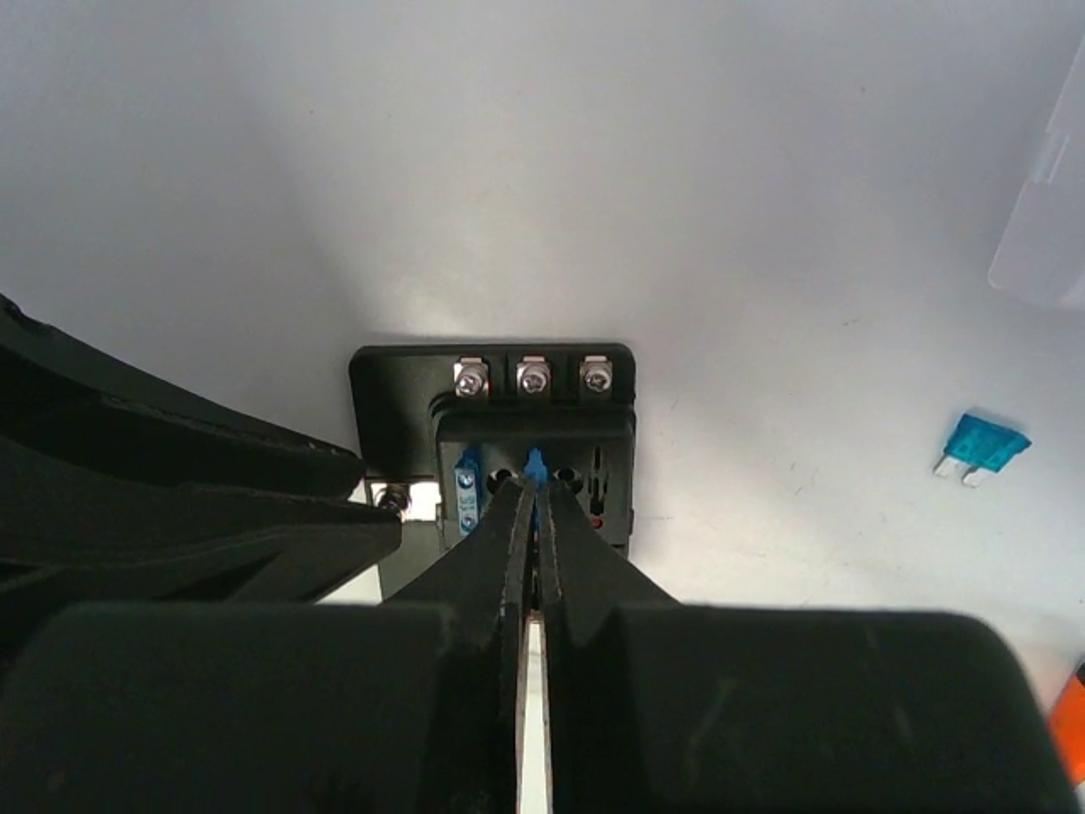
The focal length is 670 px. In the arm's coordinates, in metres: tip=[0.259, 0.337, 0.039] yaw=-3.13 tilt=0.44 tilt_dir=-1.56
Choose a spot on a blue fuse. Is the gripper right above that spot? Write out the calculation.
Blue fuse: at (980, 448)
Spot straight below the gripper: (524, 459)
Gap right in the picture ≈ 0.121 m
Gap up in the picture ≈ -0.004 m
Picture right, in the arm's axes = (cos(yaw), sin(yaw)) = (cos(-3.13), sin(-3.13)) = (-1.000, -0.012)
Picture up, in the arm's axes = (-sin(yaw), cos(yaw)) = (0.012, -1.000)
Move = gap right × picture right + gap up × picture up = 0.121 × (-1.000, -0.012) + (-0.004) × (0.012, -1.000) = (-0.121, 0.003) m
Target = tip + move = (0.259, 0.337) + (-0.121, 0.003) = (0.138, 0.340) m
Distance to move = √((-0.121)² + 0.003²) = 0.121 m
Lined up (within 0.02 m)? 0.121 ≥ 0.02, so no
